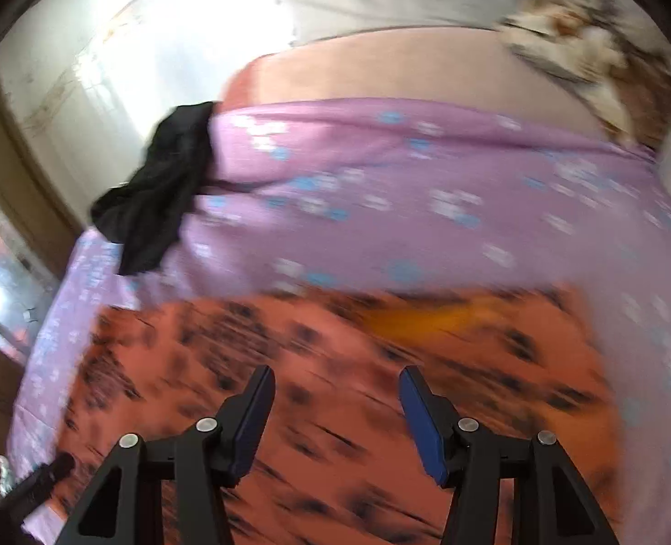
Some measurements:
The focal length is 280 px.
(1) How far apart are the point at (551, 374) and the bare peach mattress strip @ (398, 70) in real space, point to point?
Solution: 40.4 cm
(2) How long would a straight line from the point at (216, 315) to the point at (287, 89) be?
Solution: 33.8 cm
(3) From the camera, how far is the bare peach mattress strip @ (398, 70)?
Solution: 32.0 cm
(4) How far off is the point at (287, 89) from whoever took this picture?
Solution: 34.9 cm
